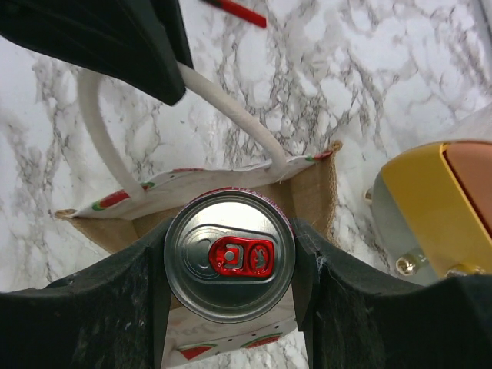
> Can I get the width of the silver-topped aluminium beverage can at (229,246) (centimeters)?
Maybe 4.9 cm.
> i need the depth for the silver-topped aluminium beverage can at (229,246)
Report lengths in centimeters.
11.0 cm, roughly.
